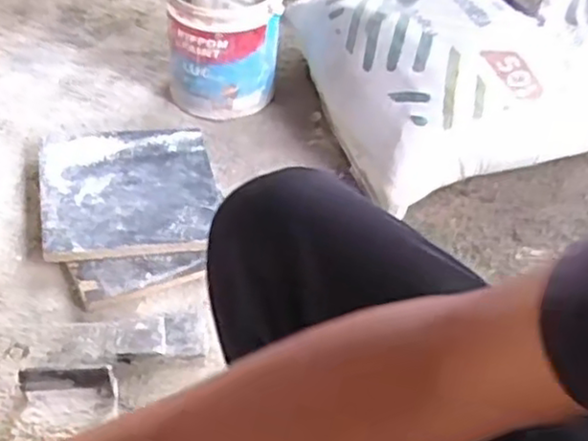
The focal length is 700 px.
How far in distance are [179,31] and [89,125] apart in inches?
7.77

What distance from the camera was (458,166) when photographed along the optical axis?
3.378 feet

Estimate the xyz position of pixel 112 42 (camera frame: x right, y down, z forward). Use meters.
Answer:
(-0.327, -0.317, 1.251)

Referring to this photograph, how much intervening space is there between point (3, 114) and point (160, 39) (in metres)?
0.321

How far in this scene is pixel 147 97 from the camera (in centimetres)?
114.9

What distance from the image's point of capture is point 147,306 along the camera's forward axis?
868 millimetres

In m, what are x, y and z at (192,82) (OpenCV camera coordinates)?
(-0.158, -0.210, 1.087)

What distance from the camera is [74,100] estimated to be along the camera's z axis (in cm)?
111.2

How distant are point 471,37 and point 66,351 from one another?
683mm

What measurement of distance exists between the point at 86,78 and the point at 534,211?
0.732 meters

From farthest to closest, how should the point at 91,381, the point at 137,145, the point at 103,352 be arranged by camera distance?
the point at 137,145
the point at 103,352
the point at 91,381

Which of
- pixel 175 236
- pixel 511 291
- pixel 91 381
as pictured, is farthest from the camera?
pixel 175 236

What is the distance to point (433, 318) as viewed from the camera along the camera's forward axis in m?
0.341

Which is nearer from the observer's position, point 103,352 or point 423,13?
point 103,352

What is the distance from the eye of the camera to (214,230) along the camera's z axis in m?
0.464

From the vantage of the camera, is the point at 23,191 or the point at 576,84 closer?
the point at 23,191

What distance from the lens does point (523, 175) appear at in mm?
1120

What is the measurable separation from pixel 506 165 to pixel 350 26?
0.306 m

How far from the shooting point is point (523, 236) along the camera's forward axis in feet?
3.431

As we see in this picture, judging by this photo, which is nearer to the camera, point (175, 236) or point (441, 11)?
point (175, 236)

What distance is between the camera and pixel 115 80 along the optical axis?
1171mm

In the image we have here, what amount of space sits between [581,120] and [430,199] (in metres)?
0.253

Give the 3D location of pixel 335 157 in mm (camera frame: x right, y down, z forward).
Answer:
(61, -97, 1137)
